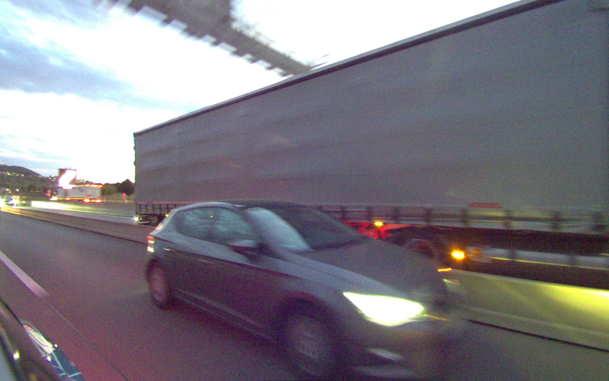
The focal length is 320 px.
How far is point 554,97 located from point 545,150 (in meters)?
0.66

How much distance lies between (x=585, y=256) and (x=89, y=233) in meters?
14.8

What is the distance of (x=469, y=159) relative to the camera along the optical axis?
4.56 metres

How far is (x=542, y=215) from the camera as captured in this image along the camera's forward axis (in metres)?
4.11

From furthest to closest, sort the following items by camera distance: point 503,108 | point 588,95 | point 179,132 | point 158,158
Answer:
point 158,158
point 179,132
point 503,108
point 588,95

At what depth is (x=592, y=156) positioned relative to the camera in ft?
12.4

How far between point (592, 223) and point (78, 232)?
15.8 metres

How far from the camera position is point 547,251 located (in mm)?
4166

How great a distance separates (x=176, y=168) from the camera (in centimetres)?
1029

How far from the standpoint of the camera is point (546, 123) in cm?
409

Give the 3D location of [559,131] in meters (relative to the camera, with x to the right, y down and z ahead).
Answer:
(3.32, -0.72, 4.03)

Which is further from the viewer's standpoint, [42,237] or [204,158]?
[42,237]

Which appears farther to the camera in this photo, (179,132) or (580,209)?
(179,132)

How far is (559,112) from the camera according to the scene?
3.96m

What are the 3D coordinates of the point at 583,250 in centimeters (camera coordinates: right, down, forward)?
(350, 73, 390)

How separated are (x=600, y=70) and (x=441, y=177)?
2.15 meters

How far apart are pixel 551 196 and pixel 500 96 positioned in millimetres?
1461

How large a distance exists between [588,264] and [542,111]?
1.92m

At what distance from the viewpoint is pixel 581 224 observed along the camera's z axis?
388 cm

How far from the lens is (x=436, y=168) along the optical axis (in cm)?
493

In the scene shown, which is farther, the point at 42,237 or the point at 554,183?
the point at 42,237

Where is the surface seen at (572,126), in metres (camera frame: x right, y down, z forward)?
(3.38, -0.75, 3.93)

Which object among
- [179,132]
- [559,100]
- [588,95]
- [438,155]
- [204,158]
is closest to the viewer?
[588,95]
